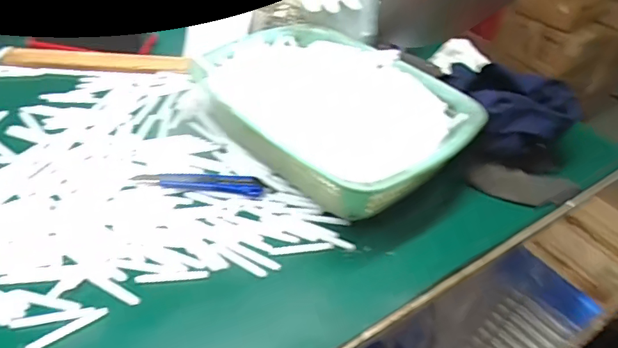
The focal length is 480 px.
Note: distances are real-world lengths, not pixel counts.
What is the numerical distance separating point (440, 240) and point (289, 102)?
0.23 meters

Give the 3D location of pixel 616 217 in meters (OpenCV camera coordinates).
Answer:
(0.853, 0.122, 1.337)

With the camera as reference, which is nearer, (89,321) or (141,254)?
(89,321)

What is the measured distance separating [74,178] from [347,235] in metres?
0.29

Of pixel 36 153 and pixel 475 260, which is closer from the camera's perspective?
pixel 475 260

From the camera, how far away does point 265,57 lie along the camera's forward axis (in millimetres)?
575

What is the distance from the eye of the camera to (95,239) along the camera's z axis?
1.459ft

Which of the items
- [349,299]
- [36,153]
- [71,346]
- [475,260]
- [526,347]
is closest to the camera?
[71,346]

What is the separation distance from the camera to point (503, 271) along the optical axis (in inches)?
29.32

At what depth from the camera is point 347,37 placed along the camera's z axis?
2.046 ft

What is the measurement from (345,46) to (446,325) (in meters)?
0.42

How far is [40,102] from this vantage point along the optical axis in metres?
0.59

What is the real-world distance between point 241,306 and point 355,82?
0.29 metres

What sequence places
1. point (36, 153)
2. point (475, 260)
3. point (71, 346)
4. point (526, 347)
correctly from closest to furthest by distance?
point (71, 346) → point (475, 260) → point (36, 153) → point (526, 347)

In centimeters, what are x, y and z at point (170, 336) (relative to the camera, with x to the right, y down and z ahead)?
(-11.0, 12.9, 38.1)

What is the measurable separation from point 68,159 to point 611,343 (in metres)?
0.69

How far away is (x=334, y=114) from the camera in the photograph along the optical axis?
0.55 m

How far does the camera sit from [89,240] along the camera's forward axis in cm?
44.4

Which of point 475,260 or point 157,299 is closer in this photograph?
point 157,299

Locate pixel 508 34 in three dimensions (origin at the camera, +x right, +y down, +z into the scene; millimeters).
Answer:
(699, -488, 1683)

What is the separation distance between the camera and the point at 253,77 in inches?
22.12

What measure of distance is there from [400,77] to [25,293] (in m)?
0.44

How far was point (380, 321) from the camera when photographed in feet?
1.34
